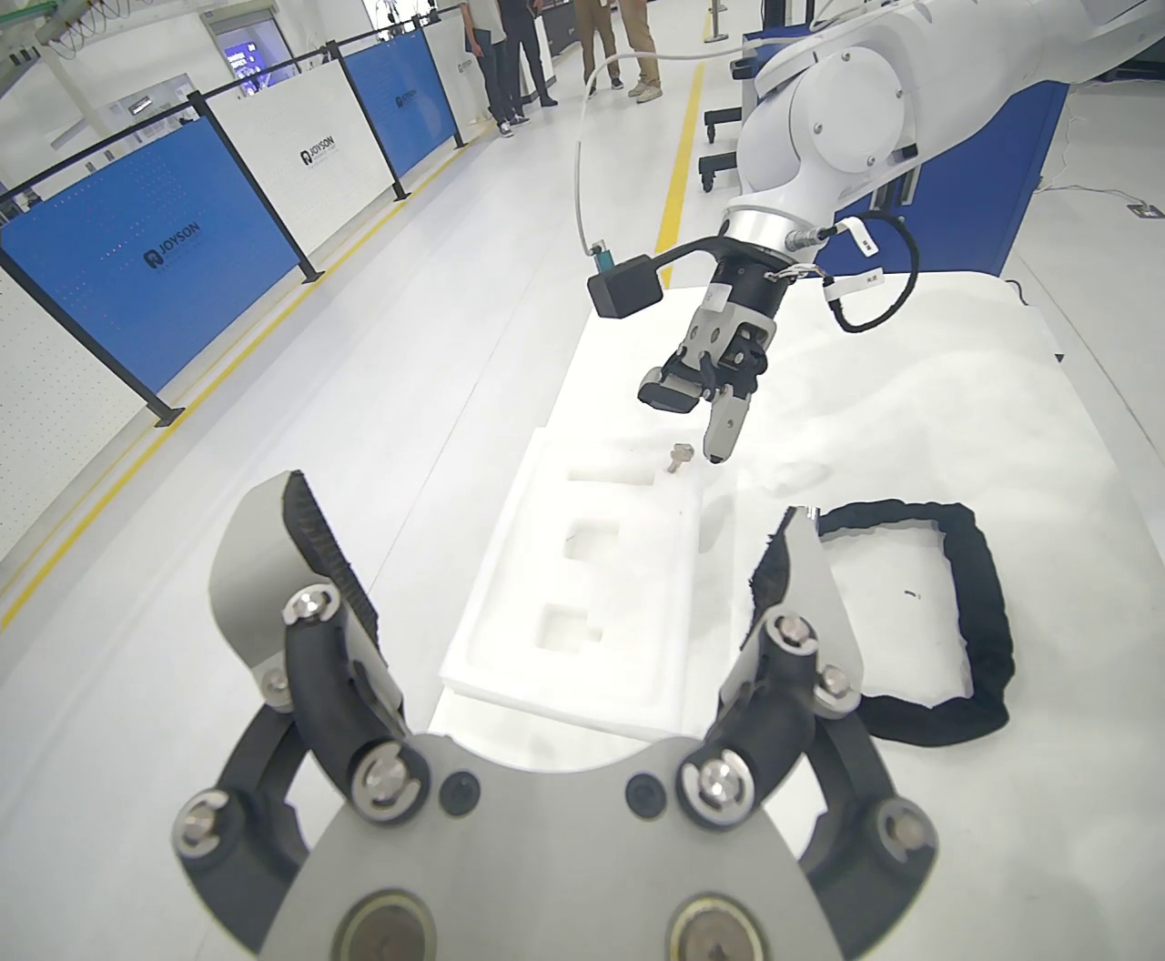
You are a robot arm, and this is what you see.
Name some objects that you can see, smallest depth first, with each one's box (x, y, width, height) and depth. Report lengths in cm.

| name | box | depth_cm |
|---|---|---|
| small metal part | [668, 895, 97, 66] | 4.4 |
| small metal part | [331, 891, 105, 70] | 4.5 |
| small metal part | [680, 750, 75, 77] | 5.4 |
| small metal part | [350, 742, 70, 81] | 5.5 |
| small metal part | [172, 788, 57, 71] | 5.6 |
| small metal part | [624, 773, 42, 47] | 5.6 |
| small metal part | [439, 771, 42, 46] | 5.7 |
| small metal part | [876, 797, 61, 67] | 5.9 |
| small metal part | [818, 664, 33, 34] | 7.8 |
| small metal part | [282, 583, 57, 43] | 8.2 |
| white foam tray | [441, 430, 263, 309] | 38.3 |
| blue barrier panel | [0, 119, 298, 273] | 219.6 |
| white barrier panel | [211, 63, 180, 190] | 297.6 |
| blue barrier panel | [345, 30, 111, 146] | 367.1 |
| white barrier panel | [424, 15, 65, 121] | 431.5 |

